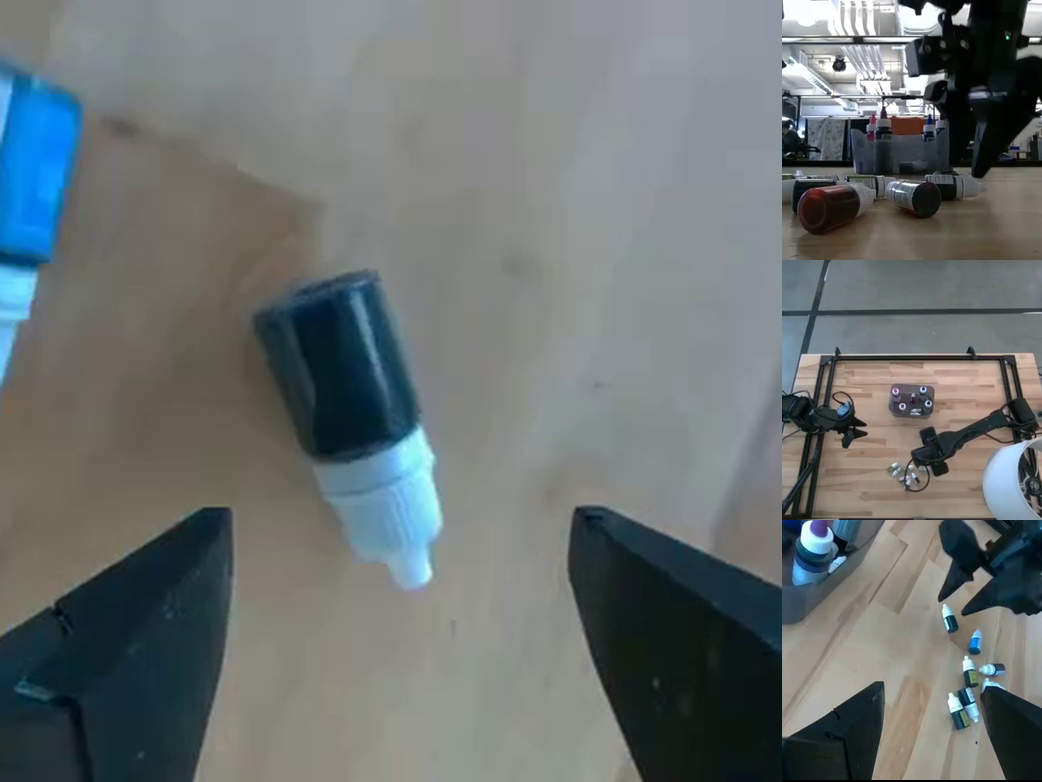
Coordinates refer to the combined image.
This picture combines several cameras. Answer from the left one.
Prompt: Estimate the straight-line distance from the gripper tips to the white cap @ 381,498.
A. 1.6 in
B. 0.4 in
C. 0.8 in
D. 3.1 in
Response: B.

